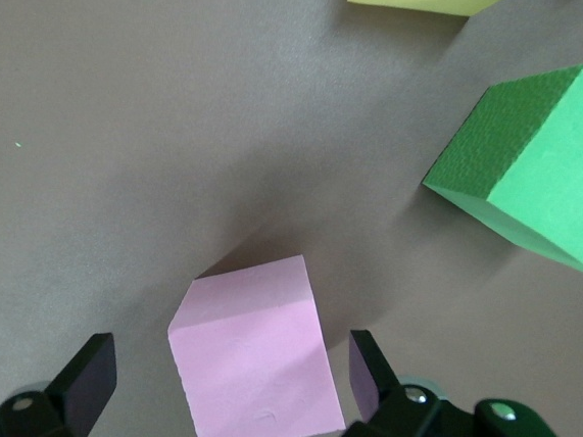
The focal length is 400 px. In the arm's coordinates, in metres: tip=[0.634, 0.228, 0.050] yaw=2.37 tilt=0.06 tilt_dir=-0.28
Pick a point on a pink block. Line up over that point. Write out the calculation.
Pink block: at (243, 332)
Where the gripper would land: (232, 337)
Error right in the picture ≈ 0.004 m
Error up in the picture ≈ 0.006 m
Picture right, in the arm's axes = (cos(yaw), sin(yaw)) = (cos(2.37), sin(2.37)) = (-0.717, 0.697)
Picture up, in the arm's axes = (-sin(yaw), cos(yaw)) = (-0.697, -0.717)
Move = error right * picture right + error up * picture up = 0.004 * (-0.717, 0.697) + 0.006 * (-0.697, -0.717) = (-0.007, -0.002) m
New position = tip + move = (0.634, 0.228) + (-0.007, -0.002) = (0.627, 0.226) m
Distance to move = sqrt((-0.007)^2 + (-0.002)^2) = 0.007 m
Already lined up (within 0.02 m)? 0.007 < 0.02, so yes
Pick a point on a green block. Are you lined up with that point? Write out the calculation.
Green block: at (508, 168)
Where the gripper would land: (232, 337)
Error right in the picture ≈ 0.104 m
Error up in the picture ≈ 0.069 m
Picture right, in the arm's axes = (cos(yaw), sin(yaw)) = (cos(2.37), sin(2.37)) = (-0.717, 0.697)
Picture up, in the arm's axes = (-sin(yaw), cos(yaw)) = (-0.697, -0.717)
Move = error right * picture right + error up * picture up = 0.104 * (-0.717, 0.697) + 0.069 * (-0.697, -0.717) = (-0.123, 0.023) m
New position = tip + move = (0.634, 0.228) + (-0.123, 0.023) = (0.511, 0.251) m
Distance to move = sqrt((-0.123)^2 + 0.023^2) = 0.125 m
Lined up (within 0.02 m)? 0.125 >= 0.02, so no
